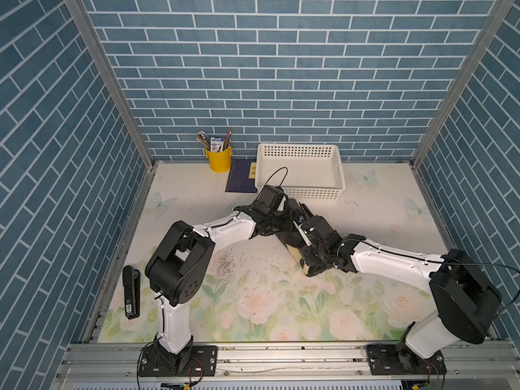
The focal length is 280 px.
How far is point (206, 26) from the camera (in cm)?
83.8
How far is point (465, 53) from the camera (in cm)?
90.7
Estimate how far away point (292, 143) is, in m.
1.185
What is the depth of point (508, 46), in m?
0.790
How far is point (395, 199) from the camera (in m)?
1.112
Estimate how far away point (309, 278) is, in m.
0.890
